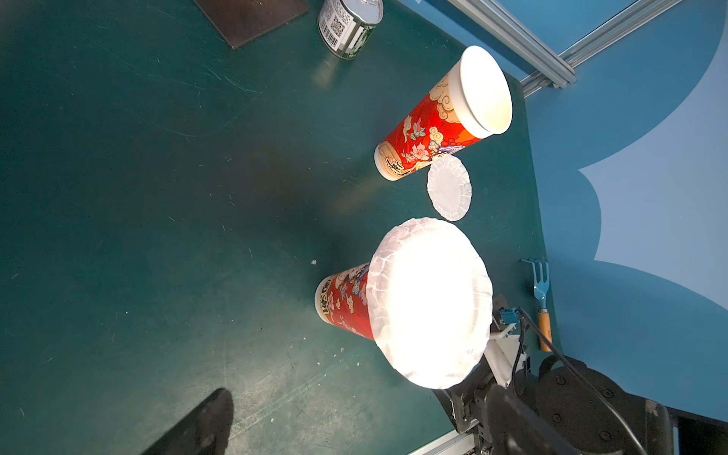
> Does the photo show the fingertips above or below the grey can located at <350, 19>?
Below
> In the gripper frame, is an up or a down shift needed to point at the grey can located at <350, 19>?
Up
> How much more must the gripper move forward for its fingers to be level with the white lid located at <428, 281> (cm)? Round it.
About 9 centimeters
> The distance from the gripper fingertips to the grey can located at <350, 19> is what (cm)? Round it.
About 41 centimeters
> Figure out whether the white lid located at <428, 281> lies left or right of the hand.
Right
